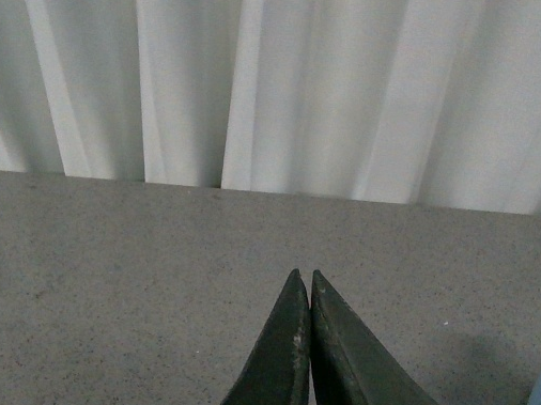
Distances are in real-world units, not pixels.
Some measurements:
distance between the spot at pixel (139, 87) and the spot at pixel (503, 35): 468 mm.
viewer distance to the spot at pixel (139, 15): 492 mm.
the spot at pixel (227, 98) vs the spot at pixel (503, 35) nearer: The spot at pixel (503, 35).
viewer distance to the spot at pixel (139, 87): 595 mm.
distance from camera to the spot at pixel (140, 220): 576 mm.
